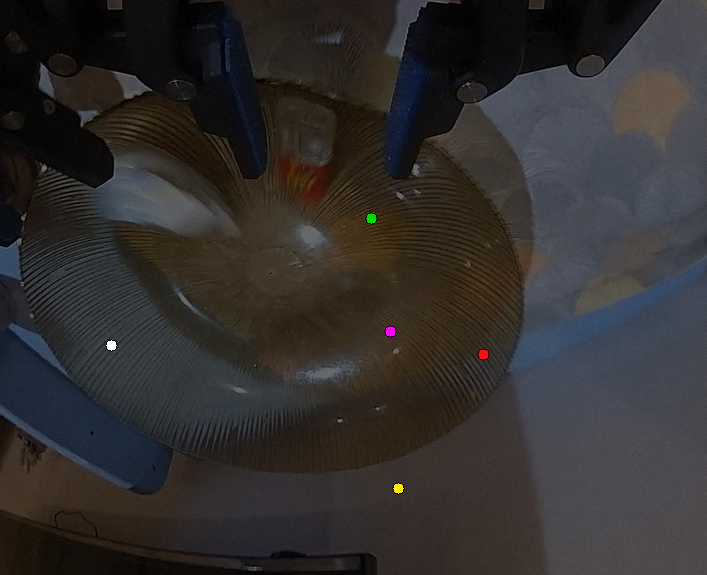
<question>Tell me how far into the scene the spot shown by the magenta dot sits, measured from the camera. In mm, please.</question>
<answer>259</answer>
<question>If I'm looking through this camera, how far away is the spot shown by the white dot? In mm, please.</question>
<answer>237</answer>
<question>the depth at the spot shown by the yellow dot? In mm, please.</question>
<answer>320</answer>
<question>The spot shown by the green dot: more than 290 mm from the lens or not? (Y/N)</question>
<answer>N</answer>
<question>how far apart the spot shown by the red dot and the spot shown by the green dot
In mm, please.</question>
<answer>95</answer>
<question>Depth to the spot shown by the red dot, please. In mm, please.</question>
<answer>206</answer>
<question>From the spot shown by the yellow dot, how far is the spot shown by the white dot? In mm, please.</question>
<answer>259</answer>
